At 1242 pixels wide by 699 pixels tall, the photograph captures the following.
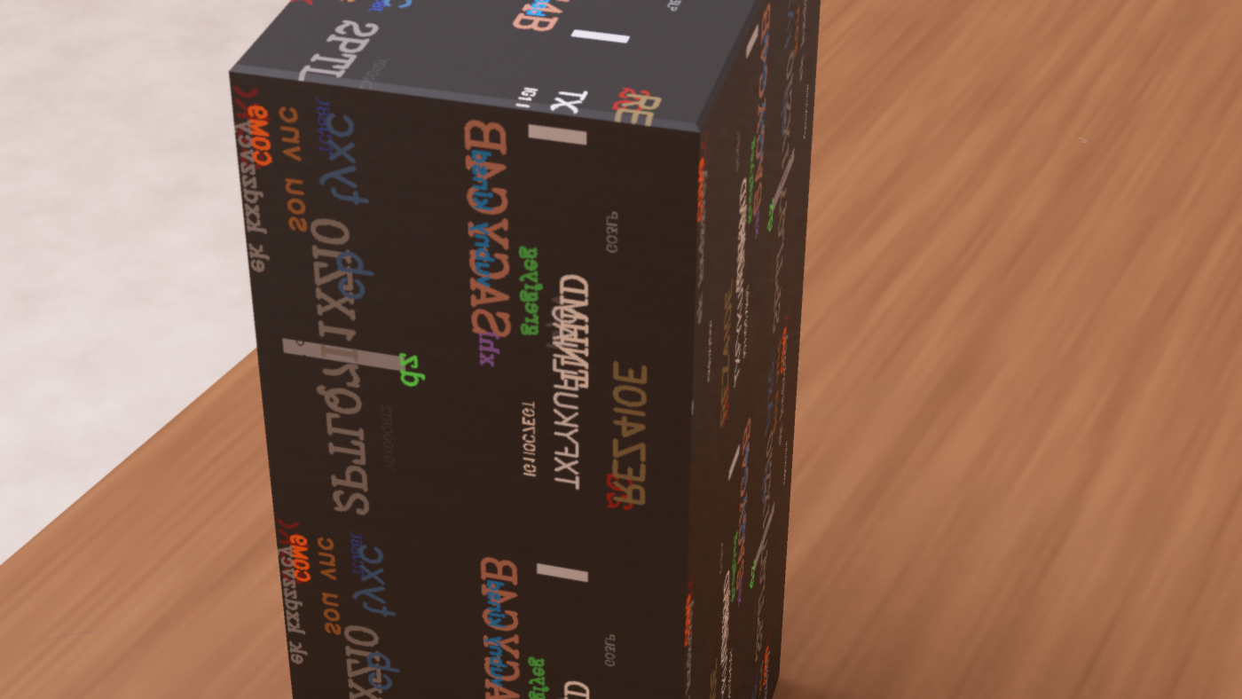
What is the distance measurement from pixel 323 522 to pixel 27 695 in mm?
145

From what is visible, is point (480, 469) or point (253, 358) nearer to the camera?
point (480, 469)

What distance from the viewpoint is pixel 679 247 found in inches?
11.87

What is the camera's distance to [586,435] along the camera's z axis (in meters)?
0.323

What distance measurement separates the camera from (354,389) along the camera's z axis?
0.329m

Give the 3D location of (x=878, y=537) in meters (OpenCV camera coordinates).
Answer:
(0.058, 0.042, 0.504)

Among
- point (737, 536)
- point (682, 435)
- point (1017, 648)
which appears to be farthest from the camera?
point (1017, 648)

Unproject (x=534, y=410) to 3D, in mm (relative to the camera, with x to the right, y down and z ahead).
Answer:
(-12, 9, 323)

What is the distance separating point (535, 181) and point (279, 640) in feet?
0.662

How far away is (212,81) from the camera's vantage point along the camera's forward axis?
2181 mm

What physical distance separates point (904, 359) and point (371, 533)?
0.806ft

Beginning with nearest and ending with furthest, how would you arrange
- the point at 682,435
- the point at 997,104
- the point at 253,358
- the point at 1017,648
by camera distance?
1. the point at 682,435
2. the point at 1017,648
3. the point at 253,358
4. the point at 997,104

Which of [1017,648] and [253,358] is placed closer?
[1017,648]

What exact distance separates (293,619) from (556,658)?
0.143 ft

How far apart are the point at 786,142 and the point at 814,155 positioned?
0.934 ft

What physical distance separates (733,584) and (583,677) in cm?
4.2

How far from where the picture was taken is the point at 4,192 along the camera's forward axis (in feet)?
6.571

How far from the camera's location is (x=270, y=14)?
2.303 metres

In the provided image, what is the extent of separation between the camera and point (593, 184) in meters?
0.300

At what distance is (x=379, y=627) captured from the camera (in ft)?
1.164

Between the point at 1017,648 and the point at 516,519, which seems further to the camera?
the point at 1017,648

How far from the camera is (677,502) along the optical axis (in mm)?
326

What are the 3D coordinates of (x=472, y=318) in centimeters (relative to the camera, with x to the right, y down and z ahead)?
(-2.1, -0.4, 31.7)
